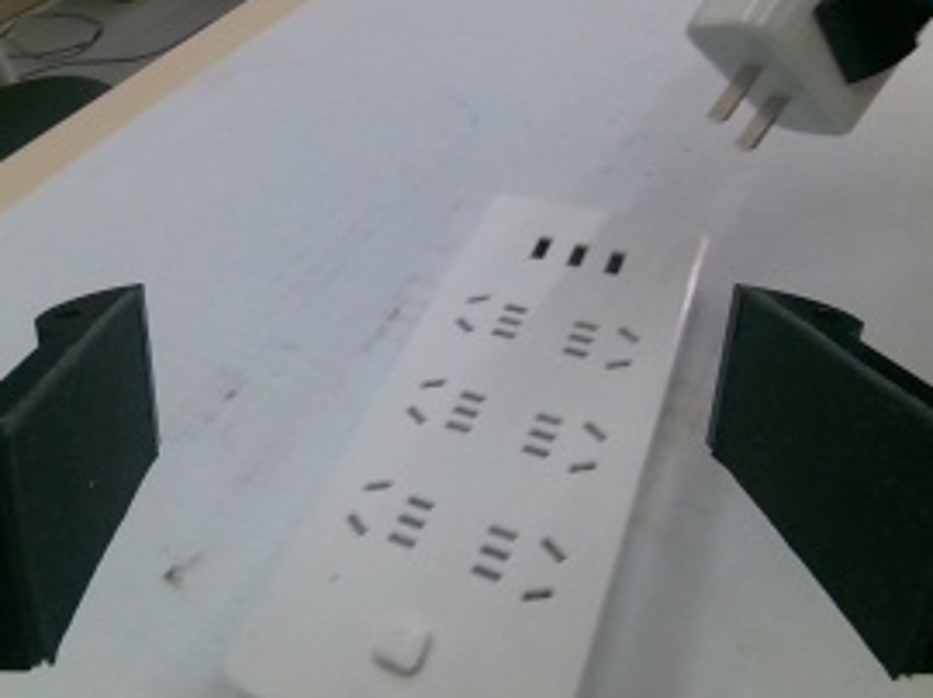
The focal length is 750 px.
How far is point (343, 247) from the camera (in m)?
0.354
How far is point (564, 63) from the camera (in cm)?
44.5
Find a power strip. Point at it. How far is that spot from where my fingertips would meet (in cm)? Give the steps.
Where the fingertips would meet: pixel (430, 371), depth ≈ 11.4 cm
Power strip: pixel (499, 478), depth ≈ 22.2 cm
Ahead = object depth - fingertip depth = 22.2 - 11.4 = 10.8 cm
Right of the fingertips ≈ 3.0 cm
Down from the fingertips ≈ 3.9 cm
Total distance = √(ahead² + right² + down²) = √(10.8² + 3.0² + 3.9²) = 11.9 cm
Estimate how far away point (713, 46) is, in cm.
18.8
